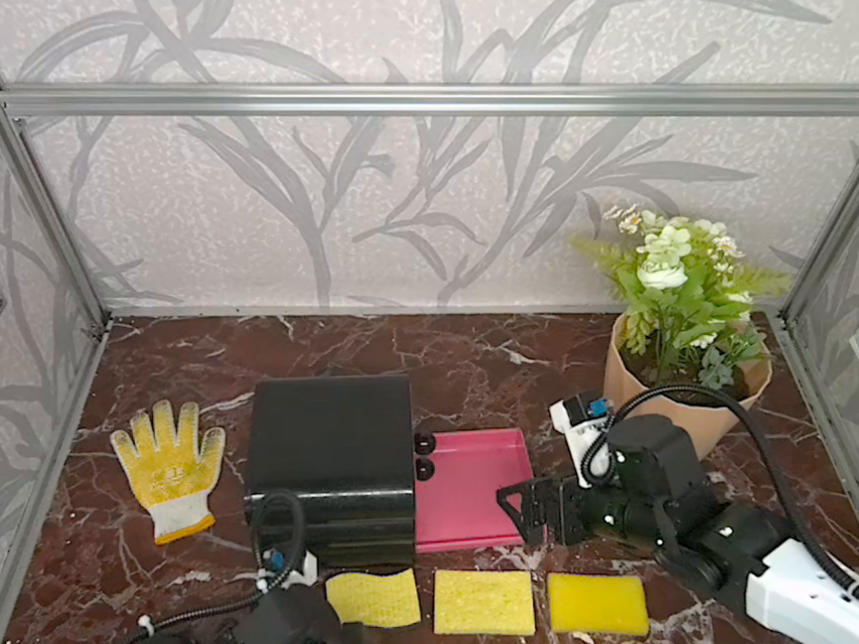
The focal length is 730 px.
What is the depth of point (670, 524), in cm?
61.3
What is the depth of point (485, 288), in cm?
124.1
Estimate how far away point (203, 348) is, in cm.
119.1
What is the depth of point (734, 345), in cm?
94.8
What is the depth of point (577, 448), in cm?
72.5
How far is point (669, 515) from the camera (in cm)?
60.8
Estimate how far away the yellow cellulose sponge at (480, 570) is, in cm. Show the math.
Actual size ~ 11.9 cm
Edges: (433, 571), (527, 570)
Size in the image = sqrt((527 - 433)**2 + (571 - 570)**2) = 94 px
Depth = focal length * actual size / size in the image = 730 * 11.9 / 94 = 92.4 cm
